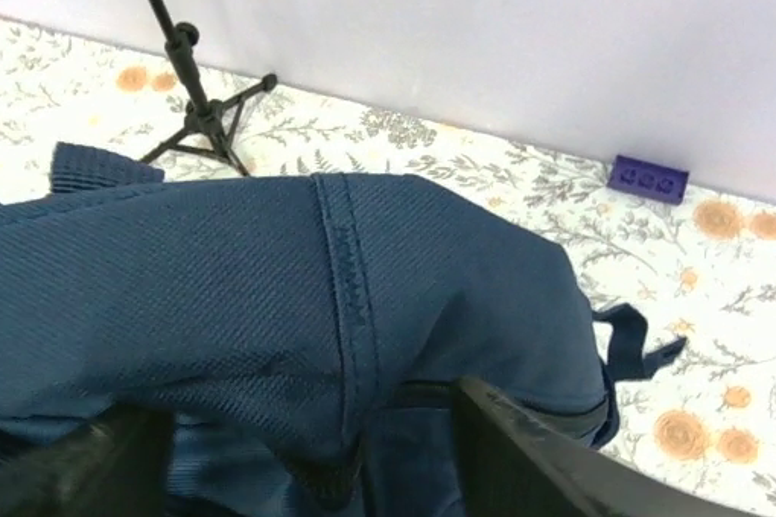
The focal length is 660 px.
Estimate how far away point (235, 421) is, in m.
0.119
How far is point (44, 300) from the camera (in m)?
0.123
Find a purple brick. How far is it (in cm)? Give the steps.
Pixel: (641, 178)
Endpoints: (612, 171), (686, 189)
Apparent size = sqrt((686 - 612)**2 + (189 - 171)**2) = 76 px
Actual size ~ 6.4 cm
Depth = focal length * actual size / apparent size = 660 * 6.4 / 76 = 55.6 cm
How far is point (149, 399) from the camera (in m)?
0.124
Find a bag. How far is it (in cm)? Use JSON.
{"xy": [277, 307], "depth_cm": 11.4}
